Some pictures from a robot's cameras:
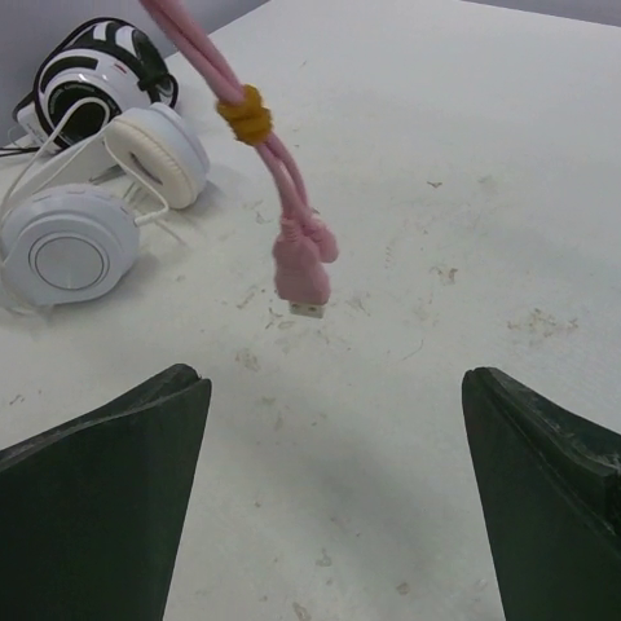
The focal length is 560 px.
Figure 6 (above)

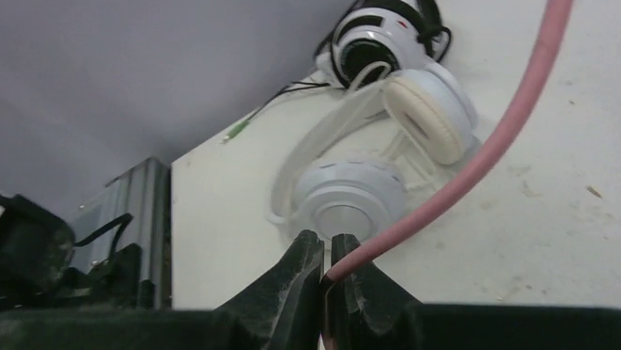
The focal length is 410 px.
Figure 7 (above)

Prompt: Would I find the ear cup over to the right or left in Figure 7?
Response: Right.

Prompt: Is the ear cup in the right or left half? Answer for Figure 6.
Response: Left.

